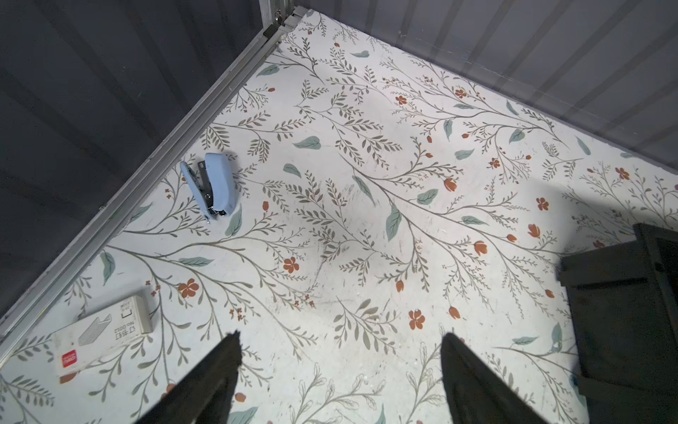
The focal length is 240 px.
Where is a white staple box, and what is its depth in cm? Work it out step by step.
Pixel: (102, 334)
Opposite edges: (91, 314), (108, 350)
Span in pixels = sqrt((108 - 91)^2 + (350 - 314)^2) = 40 px
Physical span: about 3.0 cm
Distance from the camera = focal length * physical span / span in pixels = 240 * 3.0 / 40 = 18.0 cm
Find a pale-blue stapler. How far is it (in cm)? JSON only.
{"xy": [216, 185], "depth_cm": 22.1}
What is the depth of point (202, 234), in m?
0.227
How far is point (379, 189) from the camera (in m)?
0.268
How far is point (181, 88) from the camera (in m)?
0.305
